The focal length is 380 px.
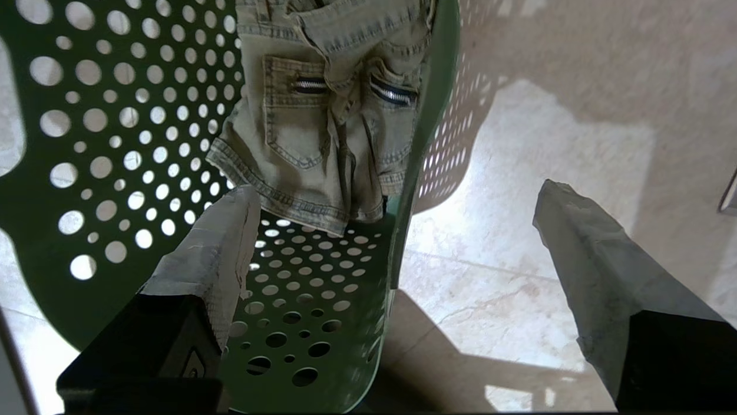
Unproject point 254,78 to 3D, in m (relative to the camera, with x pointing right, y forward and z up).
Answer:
(-0.131, 0.438, 0.149)

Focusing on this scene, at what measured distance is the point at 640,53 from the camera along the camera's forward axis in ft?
1.455

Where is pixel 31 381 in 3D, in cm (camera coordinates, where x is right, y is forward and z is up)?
(-71.6, 80.1, -36.9)

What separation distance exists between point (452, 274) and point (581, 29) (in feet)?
1.165

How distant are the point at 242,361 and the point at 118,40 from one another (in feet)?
0.921

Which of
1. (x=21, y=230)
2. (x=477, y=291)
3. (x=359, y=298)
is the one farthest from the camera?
(x=477, y=291)

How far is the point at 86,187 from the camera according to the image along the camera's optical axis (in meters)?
0.309

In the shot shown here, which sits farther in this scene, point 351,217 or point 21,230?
point 351,217

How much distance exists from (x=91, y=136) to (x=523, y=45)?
0.463m

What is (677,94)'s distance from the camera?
1.473 feet

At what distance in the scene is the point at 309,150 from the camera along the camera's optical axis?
0.466 m

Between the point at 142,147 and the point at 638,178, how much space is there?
1.872 feet

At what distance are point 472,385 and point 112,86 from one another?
2.020 ft

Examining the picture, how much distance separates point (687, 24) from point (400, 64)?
0.325 meters

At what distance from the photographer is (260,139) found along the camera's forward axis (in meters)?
0.457

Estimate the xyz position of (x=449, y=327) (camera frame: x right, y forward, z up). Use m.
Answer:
(0.125, 0.586, -0.185)

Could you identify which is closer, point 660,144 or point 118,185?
point 118,185

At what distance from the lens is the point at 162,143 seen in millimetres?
369

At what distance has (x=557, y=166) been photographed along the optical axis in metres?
0.495

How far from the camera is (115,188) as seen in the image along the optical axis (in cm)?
33.1

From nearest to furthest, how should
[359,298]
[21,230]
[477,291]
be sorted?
[21,230] < [359,298] < [477,291]

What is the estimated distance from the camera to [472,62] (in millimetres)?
477

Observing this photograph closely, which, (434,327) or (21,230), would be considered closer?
(21,230)
